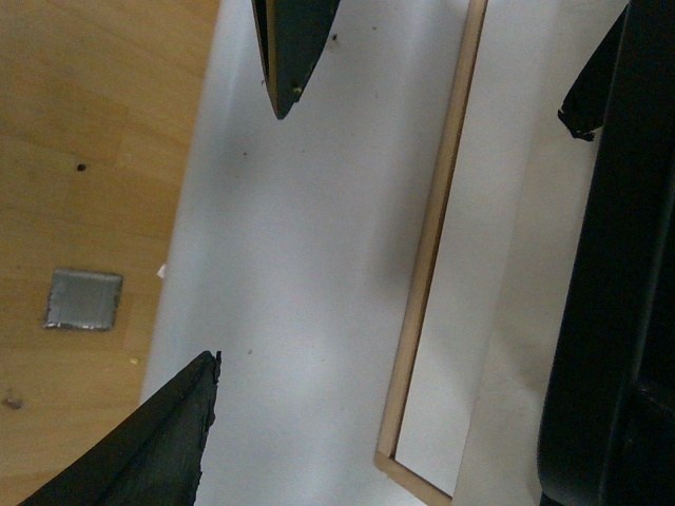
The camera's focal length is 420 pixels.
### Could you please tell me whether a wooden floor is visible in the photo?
Yes, it is.

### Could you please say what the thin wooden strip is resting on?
The thin wooden strip is on the white surface.

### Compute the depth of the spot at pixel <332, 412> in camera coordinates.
The camera is 261 mm from the spot at pixel <332, 412>.

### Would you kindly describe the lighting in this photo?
The lighting is rather dim and uneven, with soft shadows on the white surface.

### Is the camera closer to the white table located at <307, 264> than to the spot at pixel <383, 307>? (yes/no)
Yes

